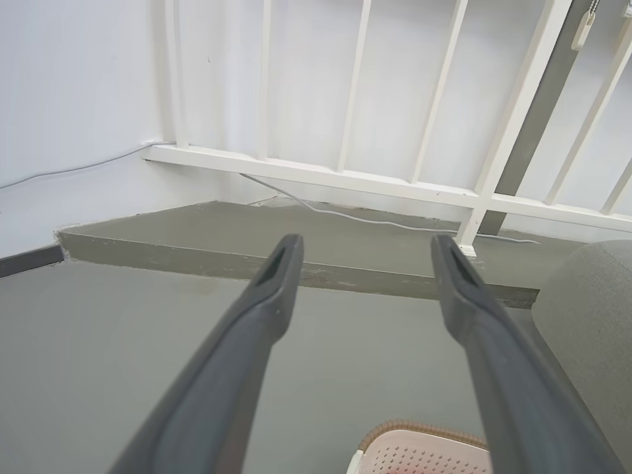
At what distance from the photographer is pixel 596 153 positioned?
87.7 cm

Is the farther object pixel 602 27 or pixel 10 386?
pixel 602 27

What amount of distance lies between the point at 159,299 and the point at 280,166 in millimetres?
401

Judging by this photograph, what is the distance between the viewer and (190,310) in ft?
2.384

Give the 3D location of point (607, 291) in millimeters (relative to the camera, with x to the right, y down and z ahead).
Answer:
(486, 94, 478)

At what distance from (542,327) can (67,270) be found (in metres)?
1.043

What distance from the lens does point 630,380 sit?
0.412m

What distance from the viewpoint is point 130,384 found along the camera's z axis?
577 mm

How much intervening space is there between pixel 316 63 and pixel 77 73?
1.795 feet

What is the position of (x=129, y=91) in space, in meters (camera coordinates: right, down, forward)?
(-0.395, -0.309, 0.713)

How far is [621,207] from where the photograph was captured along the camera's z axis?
2.956ft

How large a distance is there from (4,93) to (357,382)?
0.821 m

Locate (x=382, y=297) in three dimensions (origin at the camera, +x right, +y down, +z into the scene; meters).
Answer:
(0.170, 0.155, 0.812)

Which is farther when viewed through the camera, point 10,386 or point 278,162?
point 278,162

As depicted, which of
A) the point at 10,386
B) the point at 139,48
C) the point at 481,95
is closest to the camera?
the point at 10,386

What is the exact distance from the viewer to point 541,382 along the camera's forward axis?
57mm

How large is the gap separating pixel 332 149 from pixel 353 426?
762 millimetres

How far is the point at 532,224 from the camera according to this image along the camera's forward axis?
104.8cm

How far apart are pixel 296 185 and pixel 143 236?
45.9 cm

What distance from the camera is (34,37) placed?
0.578 meters

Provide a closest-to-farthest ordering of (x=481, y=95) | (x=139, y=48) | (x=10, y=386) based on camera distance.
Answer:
1. (x=10, y=386)
2. (x=139, y=48)
3. (x=481, y=95)

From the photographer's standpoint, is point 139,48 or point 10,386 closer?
point 10,386

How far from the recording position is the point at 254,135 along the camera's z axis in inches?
37.90
